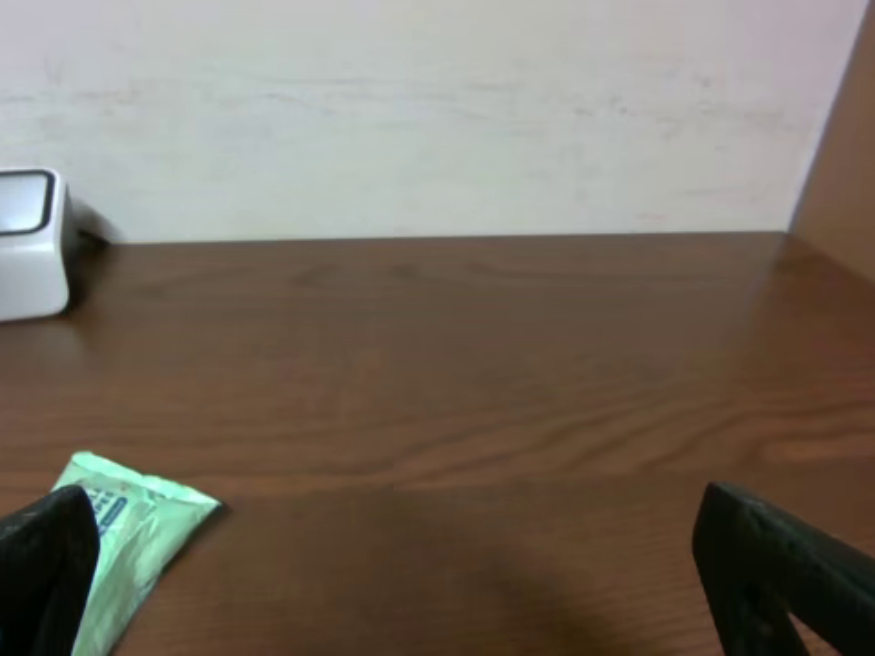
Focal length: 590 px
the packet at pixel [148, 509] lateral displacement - left: 11.1 cm
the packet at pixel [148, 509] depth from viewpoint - 27.0 cm
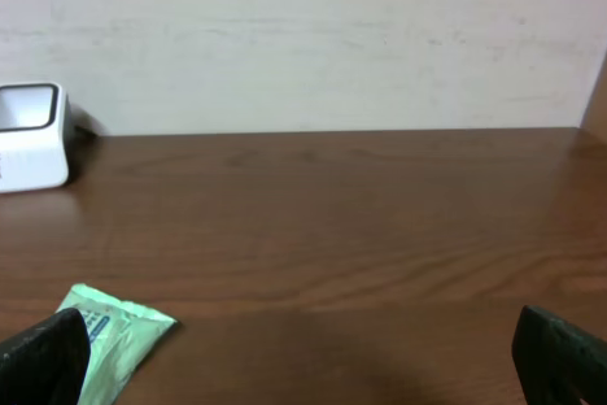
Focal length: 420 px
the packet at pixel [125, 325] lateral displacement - left: 11.1 cm
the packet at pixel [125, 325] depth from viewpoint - 27.0 cm
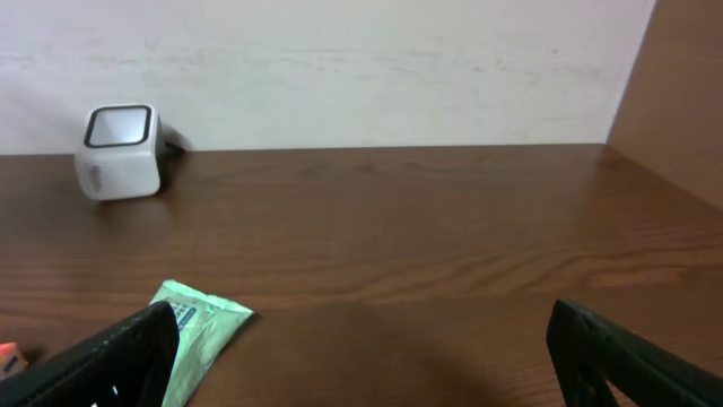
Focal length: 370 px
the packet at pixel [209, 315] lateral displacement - left: 11.1 cm
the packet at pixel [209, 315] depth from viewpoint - 27.1 cm
